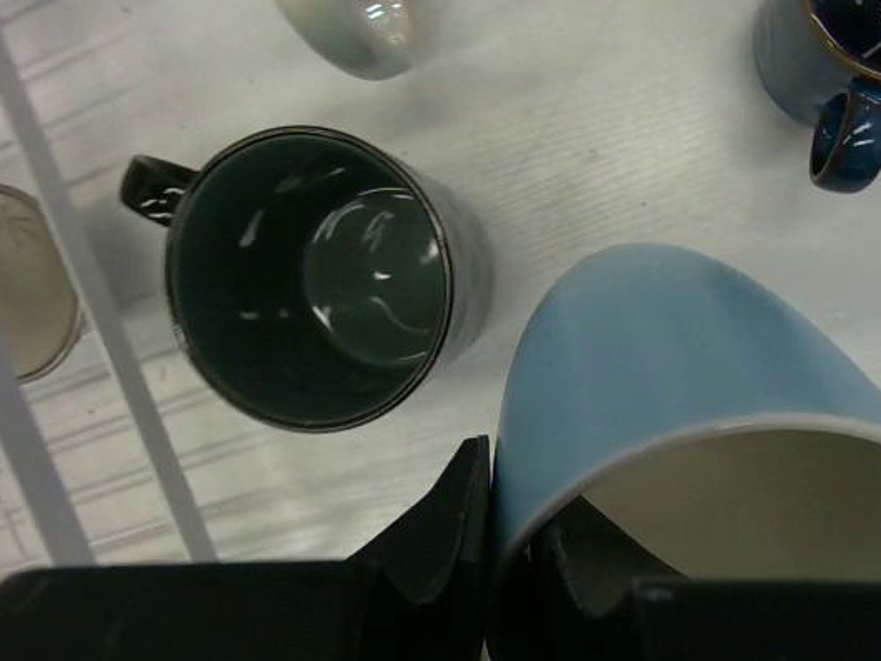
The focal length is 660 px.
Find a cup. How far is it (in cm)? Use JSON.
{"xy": [328, 275], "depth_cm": 26.9}
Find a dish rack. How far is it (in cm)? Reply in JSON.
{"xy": [47, 503], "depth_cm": 19.5}
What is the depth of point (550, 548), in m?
0.09
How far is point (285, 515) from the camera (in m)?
0.30
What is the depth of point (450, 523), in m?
0.09
